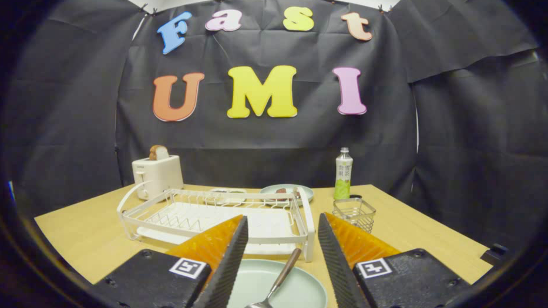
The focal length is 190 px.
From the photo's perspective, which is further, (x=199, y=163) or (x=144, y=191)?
(x=199, y=163)

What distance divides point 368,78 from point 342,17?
0.531 meters

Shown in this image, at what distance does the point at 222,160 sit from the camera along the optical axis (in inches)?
35.75

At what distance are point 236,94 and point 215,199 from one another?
1.947 feet

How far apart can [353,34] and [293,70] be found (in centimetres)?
50.6

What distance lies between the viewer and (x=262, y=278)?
0.240 meters

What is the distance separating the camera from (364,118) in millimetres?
890

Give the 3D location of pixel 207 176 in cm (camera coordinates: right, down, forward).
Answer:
(-33.6, 13.2, 91.5)

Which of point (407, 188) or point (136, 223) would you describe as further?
point (407, 188)

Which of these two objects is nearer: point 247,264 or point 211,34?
point 247,264

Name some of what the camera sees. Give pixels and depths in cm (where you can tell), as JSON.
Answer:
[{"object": "white toaster", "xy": [158, 173], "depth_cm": 55.8}, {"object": "white wire dish rack", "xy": [209, 214]}, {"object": "pale green plate", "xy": [295, 302]}, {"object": "wooden table", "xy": [80, 237]}, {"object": "green-labelled bottle", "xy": [343, 173], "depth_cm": 61.2}, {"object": "brown handle", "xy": [286, 268], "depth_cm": 23.8}]

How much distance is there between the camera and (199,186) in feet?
2.697

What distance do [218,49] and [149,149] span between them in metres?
0.736

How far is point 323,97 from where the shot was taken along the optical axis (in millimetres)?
885

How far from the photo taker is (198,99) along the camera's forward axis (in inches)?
34.50

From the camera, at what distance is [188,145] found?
2.944ft

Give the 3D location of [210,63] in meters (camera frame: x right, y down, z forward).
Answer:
(-0.347, -0.542, 0.857)

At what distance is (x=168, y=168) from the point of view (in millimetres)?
627
